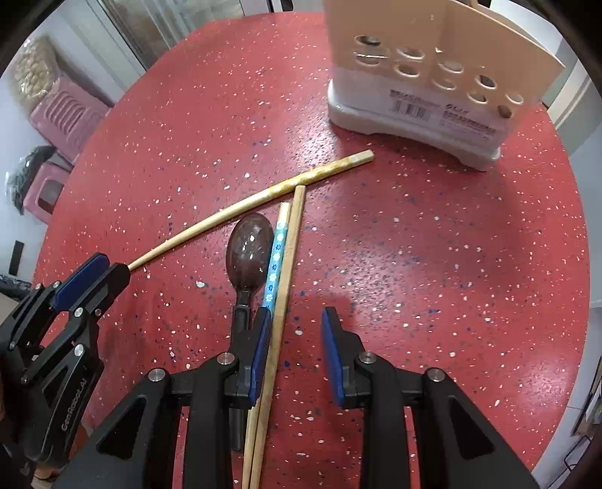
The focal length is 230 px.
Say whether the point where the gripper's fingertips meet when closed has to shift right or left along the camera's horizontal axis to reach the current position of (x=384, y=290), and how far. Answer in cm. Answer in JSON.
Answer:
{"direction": "right", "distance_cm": 4.6}

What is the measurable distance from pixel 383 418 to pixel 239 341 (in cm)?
6.2

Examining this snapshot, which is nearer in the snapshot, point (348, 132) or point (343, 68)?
point (343, 68)

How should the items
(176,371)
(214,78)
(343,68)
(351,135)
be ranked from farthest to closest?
(214,78), (351,135), (176,371), (343,68)

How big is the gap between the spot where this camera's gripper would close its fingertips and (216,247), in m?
0.06

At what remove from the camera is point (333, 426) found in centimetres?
10.0

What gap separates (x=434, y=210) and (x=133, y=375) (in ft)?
0.76

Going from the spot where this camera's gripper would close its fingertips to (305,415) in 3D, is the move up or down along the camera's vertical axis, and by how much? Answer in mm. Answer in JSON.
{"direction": "down", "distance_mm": 50}

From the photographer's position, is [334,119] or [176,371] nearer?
[176,371]

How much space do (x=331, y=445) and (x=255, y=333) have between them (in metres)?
0.08

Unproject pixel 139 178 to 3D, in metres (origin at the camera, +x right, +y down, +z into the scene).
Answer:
(-0.136, -0.068, 0.161)

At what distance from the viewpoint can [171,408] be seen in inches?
2.26

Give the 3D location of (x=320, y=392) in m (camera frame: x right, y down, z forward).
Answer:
(0.014, 0.072, 0.106)

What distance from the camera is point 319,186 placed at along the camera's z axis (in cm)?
13.3

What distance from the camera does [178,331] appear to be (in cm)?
12.4

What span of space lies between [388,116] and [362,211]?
6.9 centimetres

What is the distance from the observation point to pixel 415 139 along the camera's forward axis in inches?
5.01

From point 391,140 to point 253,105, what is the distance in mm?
114

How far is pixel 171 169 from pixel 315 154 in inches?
4.44

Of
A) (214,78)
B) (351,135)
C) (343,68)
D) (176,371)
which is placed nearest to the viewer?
(343,68)

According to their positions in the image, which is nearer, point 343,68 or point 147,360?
point 343,68

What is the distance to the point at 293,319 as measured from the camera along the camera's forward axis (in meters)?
0.12

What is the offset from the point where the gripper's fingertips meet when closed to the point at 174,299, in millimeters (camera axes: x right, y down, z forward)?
(-77, -9, 0)

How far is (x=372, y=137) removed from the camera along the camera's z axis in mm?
137

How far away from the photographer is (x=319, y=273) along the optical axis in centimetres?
12.1

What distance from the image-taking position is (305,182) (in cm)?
13.3

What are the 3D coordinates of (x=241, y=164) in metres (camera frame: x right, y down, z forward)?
(-0.036, -0.062, 0.145)
